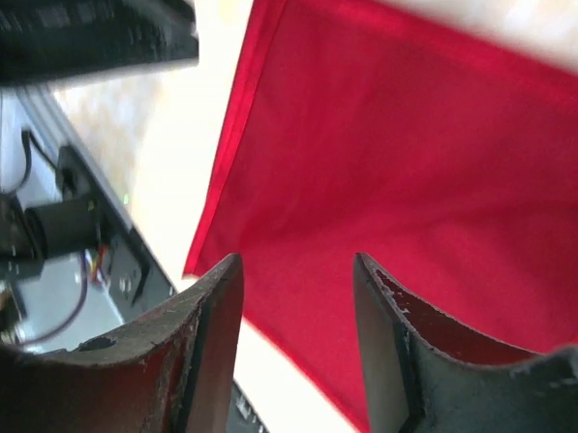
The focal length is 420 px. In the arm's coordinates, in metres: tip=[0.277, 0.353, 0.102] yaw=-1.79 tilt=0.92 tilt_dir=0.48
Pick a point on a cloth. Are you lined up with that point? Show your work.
Cloth: pixel (424, 151)
Where the gripper would land if lowered straight down: (409, 217)
Gap right in the picture ~ 0.007 m
Gap up in the picture ~ 0.033 m
Picture right, in the arm's axes = (cos(yaw), sin(yaw)) = (cos(-1.79), sin(-1.79)) = (-0.217, -0.976)
Picture up, in the arm's axes = (-sin(yaw), cos(yaw)) = (0.976, -0.217)
Move = gap right * picture right + gap up * picture up = 0.007 * (-0.217, -0.976) + 0.033 * (0.976, -0.217) = (0.031, -0.014) m
New position = tip + move = (0.277, 0.353) + (0.031, -0.014) = (0.308, 0.339) m
Distance to move = sqrt(0.031**2 + (-0.014)**2) = 0.034 m
Lined up (within 0.02 m)? 0.034 >= 0.02, so no
